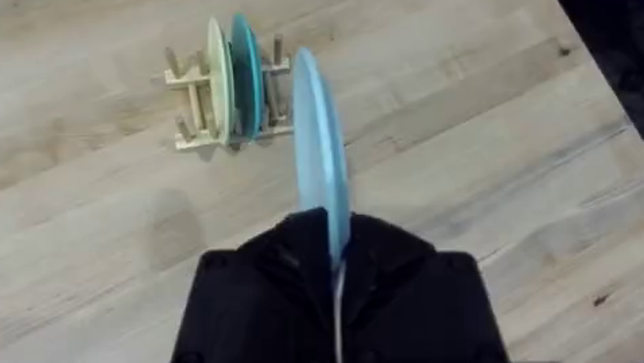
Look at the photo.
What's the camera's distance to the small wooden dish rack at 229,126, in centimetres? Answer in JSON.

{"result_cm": 42.4}

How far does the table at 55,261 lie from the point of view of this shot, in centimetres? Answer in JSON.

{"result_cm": 46.6}

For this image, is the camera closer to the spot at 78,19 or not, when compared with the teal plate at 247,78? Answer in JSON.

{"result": false}

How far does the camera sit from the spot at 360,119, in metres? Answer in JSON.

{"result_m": 0.531}

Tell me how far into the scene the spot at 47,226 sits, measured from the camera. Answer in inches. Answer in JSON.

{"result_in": 18.6}

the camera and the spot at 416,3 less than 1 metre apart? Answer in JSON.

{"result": true}

